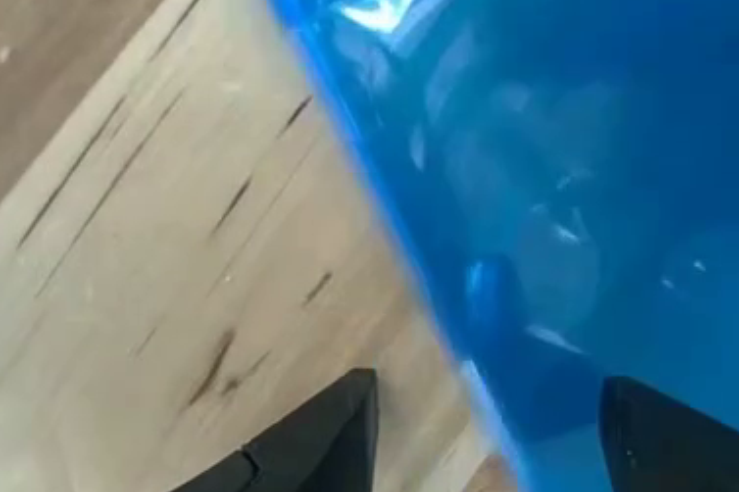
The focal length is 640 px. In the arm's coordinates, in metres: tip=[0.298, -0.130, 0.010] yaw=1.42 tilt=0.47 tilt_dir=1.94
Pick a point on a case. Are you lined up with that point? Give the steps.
Case: pixel (694, 173)
Spot straight below the gripper: (479, 394)
Gap right in the image ≈ 0.043 m
Gap up in the image ≈ 0.042 m
Image right, in the arm's axes = (cos(yaw), sin(yaw)) = (cos(1.42), sin(1.42)) = (0.150, 0.989)
Image up, in the arm's axes = (-sin(yaw), cos(yaw)) = (-0.989, 0.150)
Move = gap right × image right + gap up × image up = 0.043 × (0.150, 0.989) + 0.042 × (-0.989, 0.150) = (-0.035, 0.049) m
New position = tip + move = (0.298, -0.130) + (-0.035, 0.049) = (0.263, -0.081) m
Length of the move = √((-0.035)² + 0.049²) = 0.060 m
Lined up (within 0.02 m)? 0.060 ≥ 0.02, so no
